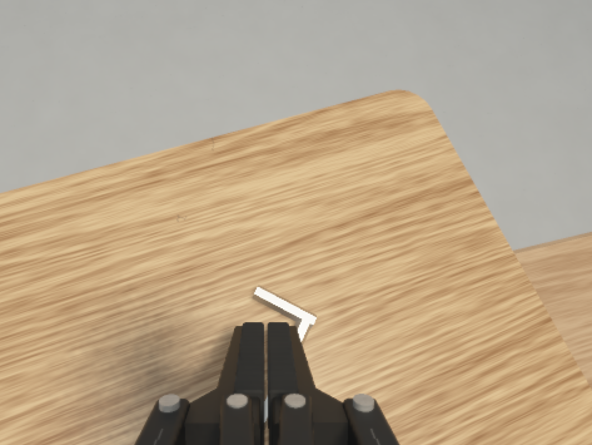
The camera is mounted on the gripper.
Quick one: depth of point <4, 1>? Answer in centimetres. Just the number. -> 119.2
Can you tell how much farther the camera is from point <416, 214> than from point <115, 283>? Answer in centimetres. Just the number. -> 3.6
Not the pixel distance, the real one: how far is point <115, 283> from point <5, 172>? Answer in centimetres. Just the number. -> 110.6
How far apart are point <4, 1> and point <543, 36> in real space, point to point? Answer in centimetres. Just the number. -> 177.6
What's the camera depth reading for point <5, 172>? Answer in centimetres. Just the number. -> 101.5
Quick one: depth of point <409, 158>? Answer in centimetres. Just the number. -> 20.2
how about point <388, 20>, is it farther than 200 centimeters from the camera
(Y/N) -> N
